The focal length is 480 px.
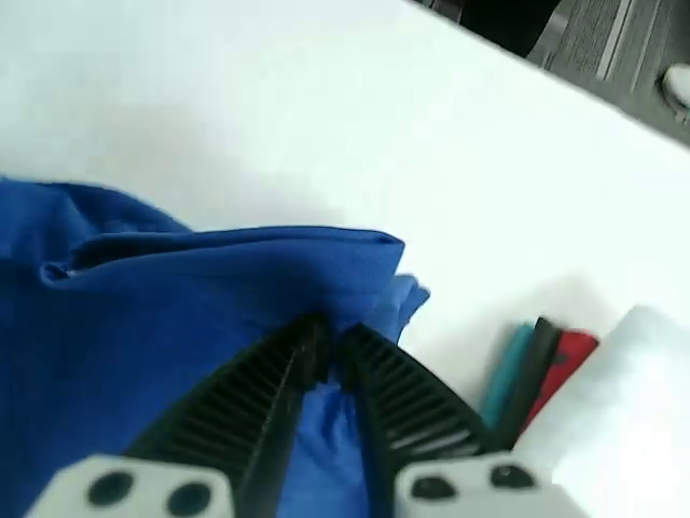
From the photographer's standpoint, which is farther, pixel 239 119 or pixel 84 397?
pixel 239 119

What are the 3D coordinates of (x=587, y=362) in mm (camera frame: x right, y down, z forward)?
(115, 51, 243)

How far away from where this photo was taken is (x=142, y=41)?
0.961 ft

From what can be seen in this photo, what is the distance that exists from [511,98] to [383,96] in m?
0.087

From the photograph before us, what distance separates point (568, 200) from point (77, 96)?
0.999 ft

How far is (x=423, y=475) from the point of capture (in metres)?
0.077

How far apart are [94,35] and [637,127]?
1.158 ft

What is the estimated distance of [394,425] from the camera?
92 millimetres

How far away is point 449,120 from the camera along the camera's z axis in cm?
31.4

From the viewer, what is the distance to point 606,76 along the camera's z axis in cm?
117.5

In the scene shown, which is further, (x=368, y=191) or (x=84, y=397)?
(x=368, y=191)

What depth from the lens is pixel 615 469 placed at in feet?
0.673

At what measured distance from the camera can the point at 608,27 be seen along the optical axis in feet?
3.954

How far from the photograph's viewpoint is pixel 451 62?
32.2 cm

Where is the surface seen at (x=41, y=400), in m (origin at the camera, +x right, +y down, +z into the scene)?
(-0.145, 0.065, 0.224)

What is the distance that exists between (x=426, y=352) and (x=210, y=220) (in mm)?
146

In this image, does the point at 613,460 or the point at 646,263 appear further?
the point at 646,263

